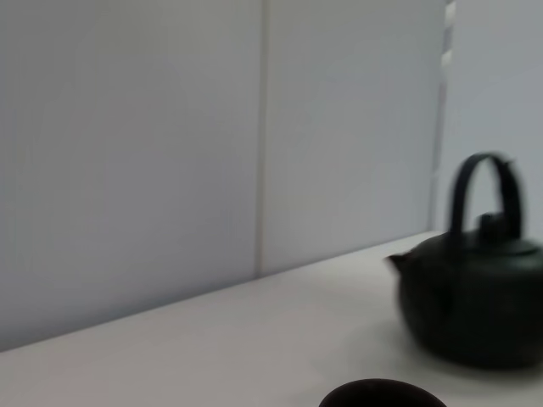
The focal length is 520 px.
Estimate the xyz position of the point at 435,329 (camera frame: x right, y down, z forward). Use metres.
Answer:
(0.126, 0.092, 0.386)

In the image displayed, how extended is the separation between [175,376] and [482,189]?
0.630 m

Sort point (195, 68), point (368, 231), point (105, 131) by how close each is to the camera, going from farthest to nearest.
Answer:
point (368, 231)
point (195, 68)
point (105, 131)

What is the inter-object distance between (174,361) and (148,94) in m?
0.243

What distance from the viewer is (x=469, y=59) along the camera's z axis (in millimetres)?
819

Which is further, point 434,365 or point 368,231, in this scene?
point 368,231

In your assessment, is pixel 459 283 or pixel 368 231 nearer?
pixel 459 283

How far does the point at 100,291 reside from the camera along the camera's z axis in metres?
0.484

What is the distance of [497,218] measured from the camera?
40.6 cm

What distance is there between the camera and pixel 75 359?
402 mm

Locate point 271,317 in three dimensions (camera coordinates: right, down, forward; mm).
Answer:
(5, 107, 491)

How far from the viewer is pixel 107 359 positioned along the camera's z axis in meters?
0.403

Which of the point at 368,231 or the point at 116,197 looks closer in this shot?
the point at 116,197

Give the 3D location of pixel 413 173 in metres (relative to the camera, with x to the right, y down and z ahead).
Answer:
(0.236, -0.052, 0.829)

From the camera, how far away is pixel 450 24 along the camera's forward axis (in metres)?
0.832

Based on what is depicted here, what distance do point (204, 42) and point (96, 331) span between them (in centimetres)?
29.3

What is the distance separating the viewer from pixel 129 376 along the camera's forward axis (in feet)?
1.231

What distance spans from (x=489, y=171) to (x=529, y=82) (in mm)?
142

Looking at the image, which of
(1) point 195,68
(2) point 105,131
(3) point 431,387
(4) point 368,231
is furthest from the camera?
(4) point 368,231

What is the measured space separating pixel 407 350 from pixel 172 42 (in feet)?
1.140

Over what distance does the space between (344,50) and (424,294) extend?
39.3 cm

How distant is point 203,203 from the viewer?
54.5cm

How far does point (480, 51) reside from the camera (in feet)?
2.643
